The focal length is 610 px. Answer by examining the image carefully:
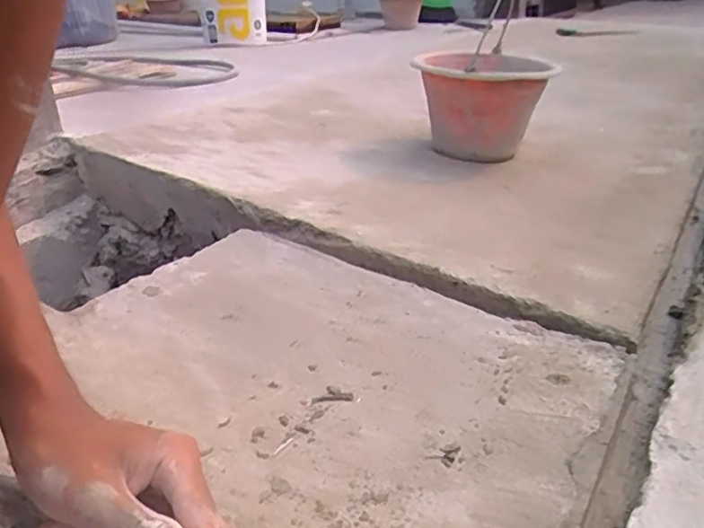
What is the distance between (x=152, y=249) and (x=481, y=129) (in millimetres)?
605

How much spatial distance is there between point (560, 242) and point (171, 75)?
1346 mm

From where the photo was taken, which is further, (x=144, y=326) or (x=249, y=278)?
(x=249, y=278)

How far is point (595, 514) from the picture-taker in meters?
0.452

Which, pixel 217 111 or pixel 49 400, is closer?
pixel 49 400

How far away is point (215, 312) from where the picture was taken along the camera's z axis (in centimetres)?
62.5

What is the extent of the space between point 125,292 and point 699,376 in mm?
577

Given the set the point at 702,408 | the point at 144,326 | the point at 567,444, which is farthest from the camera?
the point at 144,326

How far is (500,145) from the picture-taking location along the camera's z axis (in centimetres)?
104.6

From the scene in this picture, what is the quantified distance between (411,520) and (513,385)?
0.176 m

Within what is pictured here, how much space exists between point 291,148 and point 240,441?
71.8 centimetres

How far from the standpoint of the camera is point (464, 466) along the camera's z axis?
0.449 m

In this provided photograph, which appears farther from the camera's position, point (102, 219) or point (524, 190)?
point (102, 219)

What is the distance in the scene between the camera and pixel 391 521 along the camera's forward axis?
0.405 m

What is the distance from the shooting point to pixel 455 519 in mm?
408

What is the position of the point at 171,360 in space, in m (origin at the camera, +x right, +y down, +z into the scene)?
(-0.163, 0.087, 0.550)

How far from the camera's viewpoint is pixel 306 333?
59.6cm

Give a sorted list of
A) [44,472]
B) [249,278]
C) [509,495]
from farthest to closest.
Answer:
1. [249,278]
2. [509,495]
3. [44,472]

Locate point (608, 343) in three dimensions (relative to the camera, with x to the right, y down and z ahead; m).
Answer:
(0.252, 0.078, 0.598)

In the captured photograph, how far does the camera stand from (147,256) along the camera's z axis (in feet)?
3.581

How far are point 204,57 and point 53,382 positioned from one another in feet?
5.590

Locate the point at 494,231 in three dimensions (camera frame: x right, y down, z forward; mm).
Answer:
(192, -44, 820)

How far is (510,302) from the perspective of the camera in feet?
2.206
